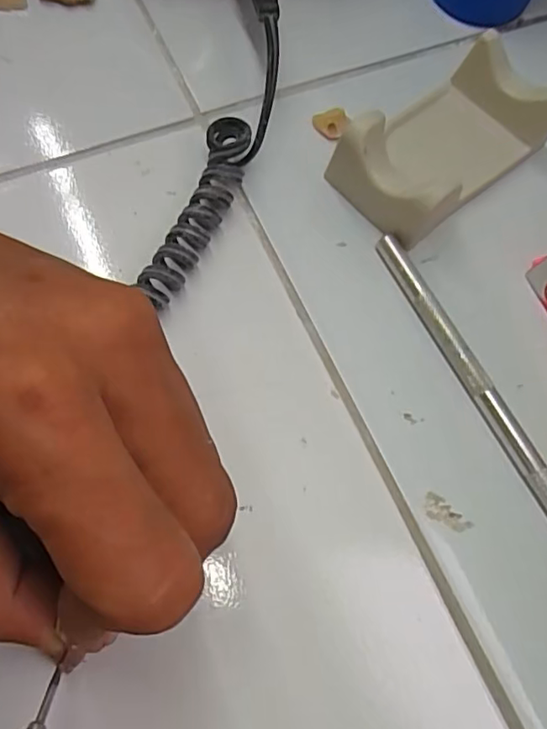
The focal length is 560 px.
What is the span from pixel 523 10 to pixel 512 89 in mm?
77

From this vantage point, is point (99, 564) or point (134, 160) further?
point (134, 160)

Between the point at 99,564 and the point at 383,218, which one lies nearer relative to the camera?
the point at 99,564

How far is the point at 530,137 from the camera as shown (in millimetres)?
240

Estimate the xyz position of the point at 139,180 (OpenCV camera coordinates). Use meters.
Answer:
(-0.054, -0.075, 0.216)

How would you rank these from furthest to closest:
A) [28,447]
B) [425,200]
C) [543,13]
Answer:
[543,13], [425,200], [28,447]

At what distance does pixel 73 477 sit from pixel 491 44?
226 millimetres

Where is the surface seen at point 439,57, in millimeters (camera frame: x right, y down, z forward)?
(77, -145, 264)

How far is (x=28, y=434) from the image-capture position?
0.332 feet

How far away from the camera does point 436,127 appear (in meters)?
0.243

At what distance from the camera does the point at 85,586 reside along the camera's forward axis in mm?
108

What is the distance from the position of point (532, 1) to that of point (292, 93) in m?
0.128

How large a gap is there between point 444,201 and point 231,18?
0.151 m

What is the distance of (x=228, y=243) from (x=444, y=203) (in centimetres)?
7.9

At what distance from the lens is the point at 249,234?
0.218 m

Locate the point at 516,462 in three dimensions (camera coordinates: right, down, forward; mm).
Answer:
(81, 32, 206)

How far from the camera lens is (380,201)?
0.684ft

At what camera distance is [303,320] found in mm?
213

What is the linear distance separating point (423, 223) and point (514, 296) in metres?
0.049

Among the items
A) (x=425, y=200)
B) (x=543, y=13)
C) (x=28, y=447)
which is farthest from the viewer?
(x=543, y=13)

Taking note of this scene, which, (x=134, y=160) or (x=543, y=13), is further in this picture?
(x=543, y=13)

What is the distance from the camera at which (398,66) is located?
0.257m

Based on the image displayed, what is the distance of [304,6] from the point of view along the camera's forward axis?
0.265 metres
